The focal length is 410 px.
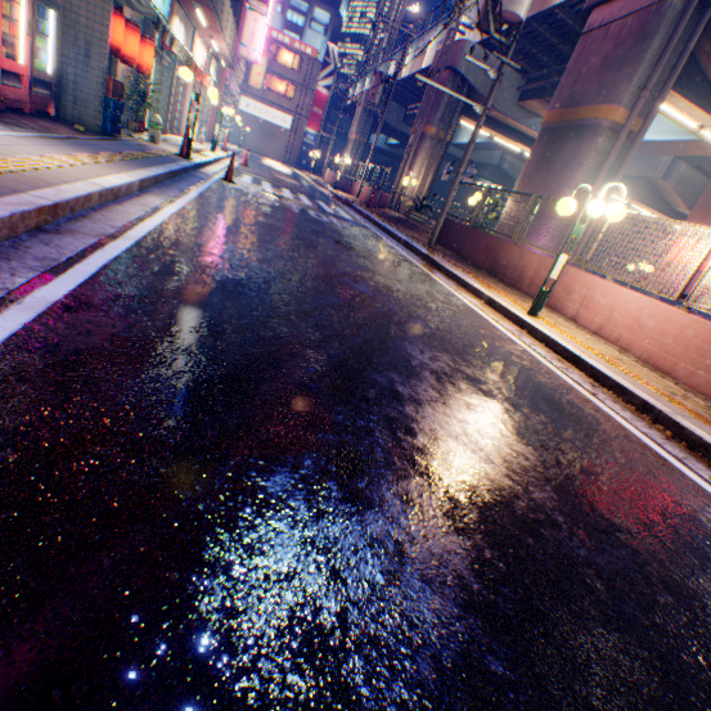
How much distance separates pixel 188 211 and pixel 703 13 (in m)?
13.3

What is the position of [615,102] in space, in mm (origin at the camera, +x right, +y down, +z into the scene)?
(6916, -6718, 10842)

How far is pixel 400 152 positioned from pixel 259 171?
52948 millimetres

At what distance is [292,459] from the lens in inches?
78.1

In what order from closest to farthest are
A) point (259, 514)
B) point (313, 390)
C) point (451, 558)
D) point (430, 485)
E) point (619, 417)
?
point (259, 514) < point (451, 558) < point (430, 485) < point (313, 390) < point (619, 417)

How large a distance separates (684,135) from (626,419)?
2194 centimetres

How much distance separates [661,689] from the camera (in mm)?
1489

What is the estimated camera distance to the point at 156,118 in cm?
1218

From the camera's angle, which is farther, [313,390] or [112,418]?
[313,390]

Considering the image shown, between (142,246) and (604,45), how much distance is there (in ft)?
45.9

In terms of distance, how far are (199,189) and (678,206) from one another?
33086 millimetres

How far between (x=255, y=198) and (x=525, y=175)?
9.03 metres

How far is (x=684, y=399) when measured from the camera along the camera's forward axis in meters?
5.43

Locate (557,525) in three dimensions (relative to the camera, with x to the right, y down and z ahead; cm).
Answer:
(111, 93, 222)

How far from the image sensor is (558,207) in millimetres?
6521

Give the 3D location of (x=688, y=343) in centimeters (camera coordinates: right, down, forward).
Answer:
(511, -17, 616)

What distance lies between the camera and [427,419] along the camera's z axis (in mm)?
2832

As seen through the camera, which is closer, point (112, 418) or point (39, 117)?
point (112, 418)

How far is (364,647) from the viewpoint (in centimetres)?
128

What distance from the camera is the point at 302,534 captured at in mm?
1602

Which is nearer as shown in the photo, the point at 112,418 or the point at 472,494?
the point at 112,418

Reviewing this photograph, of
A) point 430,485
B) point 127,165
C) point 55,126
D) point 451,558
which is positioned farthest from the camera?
point 55,126

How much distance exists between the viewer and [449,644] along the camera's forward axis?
4.53 feet
